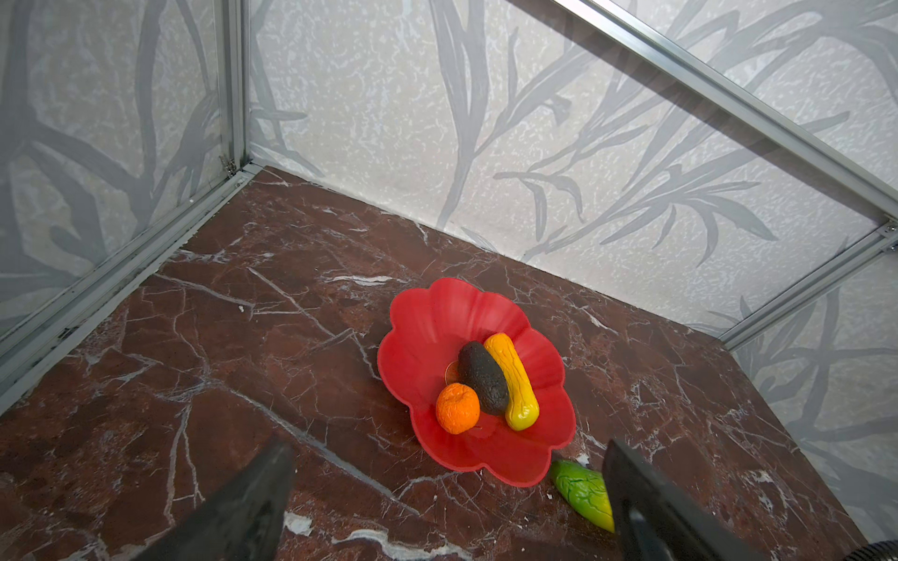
Q1. The yellow-orange gourd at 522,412 remains still. In the picture, must the red scalloped fruit bowl at 441,316 travel down or up to get to it?
A1. down

Q2. Determine whether the yellow-orange gourd lies to the right or left of the gripper in image coordinates.
A2. right

Q3. Gripper stays still; the dark avocado moves. Left or right in the image to align?
A3. left

Q4. Would the gripper's fingertips pass the red scalloped fruit bowl at 441,316 on a forward move of 58cm?
A4. Yep.

